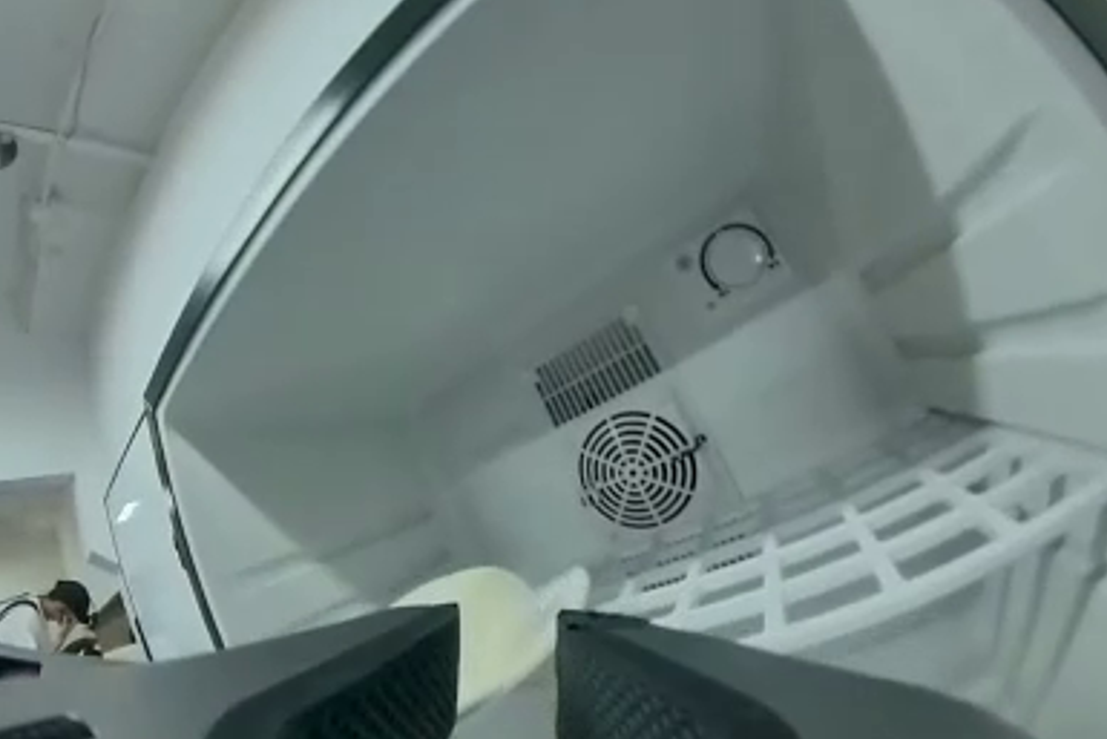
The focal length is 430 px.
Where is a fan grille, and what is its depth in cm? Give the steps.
Position in the image: (636, 467)
Endpoints: (580, 459), (696, 481)
Size in pixels = sqrt((696 - 580)^2 + (481 - 459)^2) = 118 px
Physical size: about 8.0 cm
Depth = focal length * physical size / size in pixels = 430 * 8.0 / 118 = 29.2 cm
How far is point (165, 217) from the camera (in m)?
1.439
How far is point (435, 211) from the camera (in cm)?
17.4
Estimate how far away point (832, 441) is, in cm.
22.6
